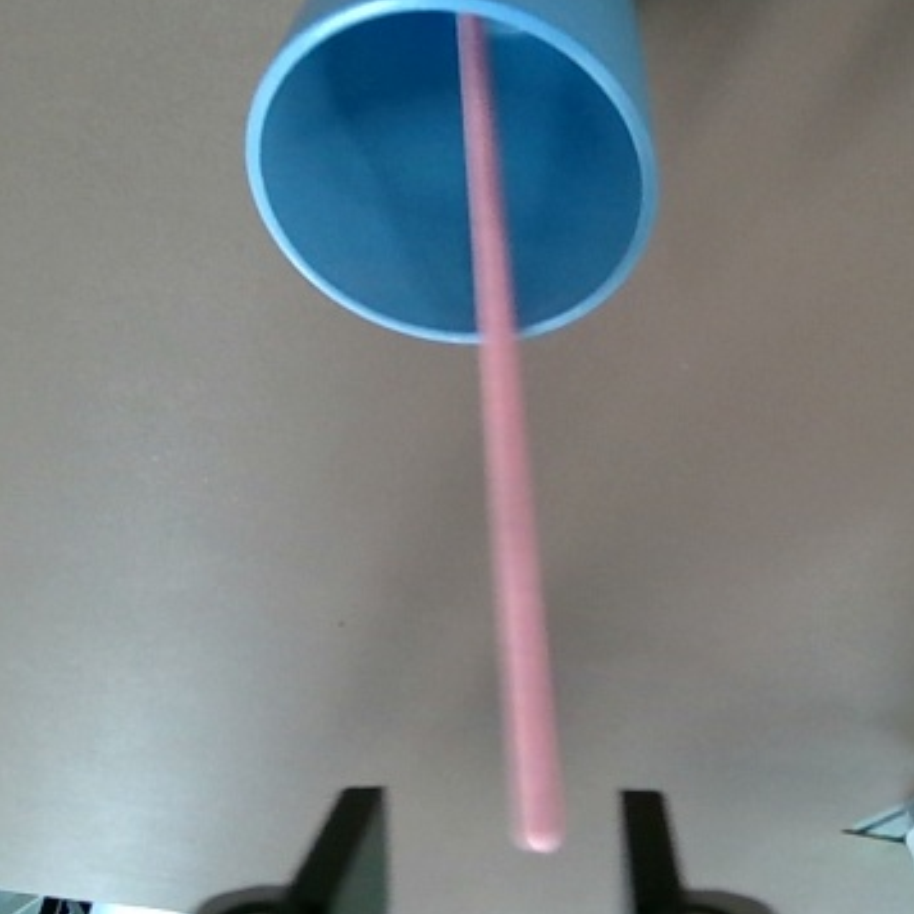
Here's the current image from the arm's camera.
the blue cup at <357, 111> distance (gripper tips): 16.5 centimeters
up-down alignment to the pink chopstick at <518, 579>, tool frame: 4.3 centimeters up
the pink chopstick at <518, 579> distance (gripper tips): 4.4 centimeters
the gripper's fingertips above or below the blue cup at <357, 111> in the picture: below
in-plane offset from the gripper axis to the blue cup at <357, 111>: 3.8 centimeters left; 13.8 centimeters up
